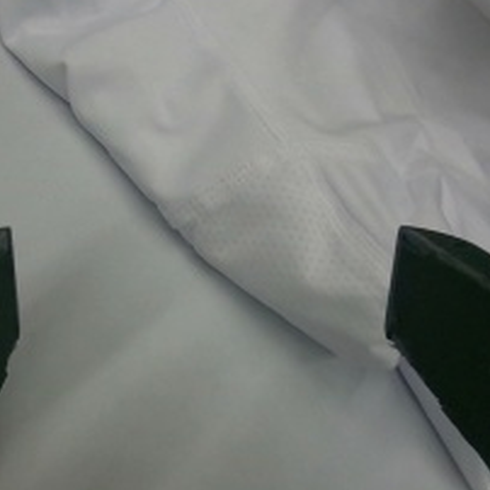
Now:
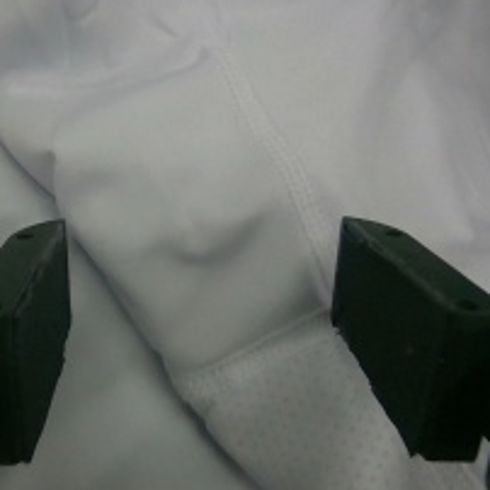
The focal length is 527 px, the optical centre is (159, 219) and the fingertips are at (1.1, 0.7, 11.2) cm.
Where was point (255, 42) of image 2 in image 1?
out of view
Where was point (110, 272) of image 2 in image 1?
[112, 145]
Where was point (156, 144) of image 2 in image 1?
[138, 53]
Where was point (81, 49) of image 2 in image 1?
out of view
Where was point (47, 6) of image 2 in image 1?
out of view
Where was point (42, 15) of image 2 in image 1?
out of view
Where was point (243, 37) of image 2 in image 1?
out of view
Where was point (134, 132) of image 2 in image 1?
[122, 46]
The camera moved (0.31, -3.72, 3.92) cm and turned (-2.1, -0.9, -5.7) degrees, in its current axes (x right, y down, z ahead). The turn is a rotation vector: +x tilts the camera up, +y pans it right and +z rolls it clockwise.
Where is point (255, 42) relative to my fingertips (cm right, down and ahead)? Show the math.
In image 1: out of view, so can't triangulate
Estimated depth ≈ 13.8 cm
Right of the camera = (x - centre x) × depth / focal length = (255 - 159) × 13.8 / 527 = 2.5 cm
Down from the camera = (y - centre y) × depth / focal length = (42 - 219) × 13.8 / 527 = -4.6 cm
Offset = (right, down, depth) - fingertips = (2.5, -4.6, 13.8) - (1.1, 0.7, 11.2) = (1.4, -5.3, 2.6) cm
Between the fingers? no
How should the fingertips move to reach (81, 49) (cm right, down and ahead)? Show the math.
In image 1: out of view, so can't triangulate
Estimated depth ≈ 10.8 cm
Right of the camera = (x - centre x) × depth / focal length = (81 - 159) × 10.8 / 527 = -1.6 cm
Down from the camera = (y - centre y) × depth / focal length = (49 - 219) × 10.8 / 527 = -3.5 cm
Offset = (right, down, depth) - fingertips = (-1.6, -3.5, 10.8) - (1.1, 0.7, 11.2) = (-2.7, -4.2, -0.4) cm
Between the fingers? no
